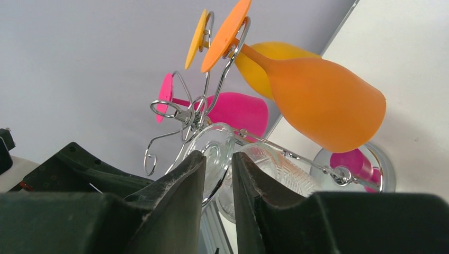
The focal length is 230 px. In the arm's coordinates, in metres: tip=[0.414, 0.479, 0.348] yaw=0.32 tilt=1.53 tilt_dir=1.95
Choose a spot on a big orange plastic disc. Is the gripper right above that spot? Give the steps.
Big orange plastic disc: at (226, 34)
Going straight down, the gripper lands at: (218, 153)
Error right in the image ≈ 0.023 m
Error up in the image ≈ 0.099 m
Image right, in the arm's axes = (cos(yaw), sin(yaw)) = (cos(0.32), sin(0.32)) = (0.949, 0.315)
Image up, in the arm's axes = (-sin(yaw), cos(yaw)) = (-0.315, 0.949)
Move = error right × image right + error up × image up = 0.023 × (0.949, 0.315) + 0.099 × (-0.315, 0.949) = (-0.009, 0.101) m
Target = tip + move = (0.414, 0.479) + (-0.009, 0.101) = (0.405, 0.580) m
Length of the move = √((-0.009)² + 0.101²) = 0.101 m
Lined up (within 0.02 m)? 0.101 ≥ 0.02, so no
